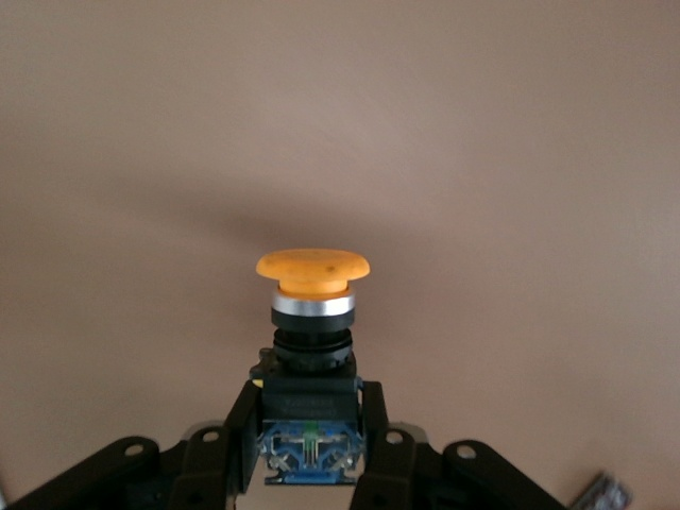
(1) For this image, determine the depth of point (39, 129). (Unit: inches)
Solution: 13.0 in
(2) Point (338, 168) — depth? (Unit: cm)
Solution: 34.5 cm
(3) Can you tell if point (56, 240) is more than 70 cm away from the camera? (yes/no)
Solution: no
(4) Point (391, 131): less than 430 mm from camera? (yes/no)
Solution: yes
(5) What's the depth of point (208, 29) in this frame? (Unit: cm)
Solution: 31.9 cm
